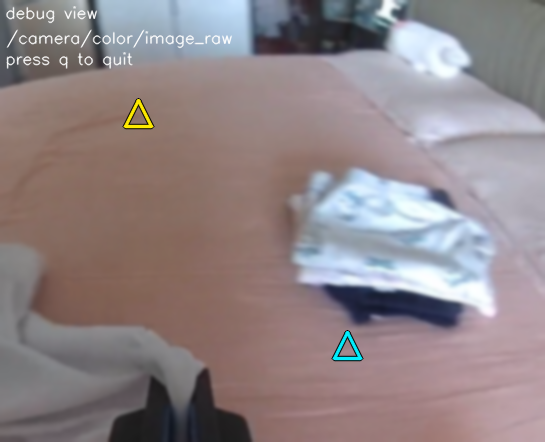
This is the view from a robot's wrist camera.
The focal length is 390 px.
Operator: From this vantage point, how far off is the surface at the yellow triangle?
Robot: About 722mm
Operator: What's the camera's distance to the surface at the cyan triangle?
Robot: About 350mm
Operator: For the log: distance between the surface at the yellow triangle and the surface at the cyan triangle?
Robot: About 592mm
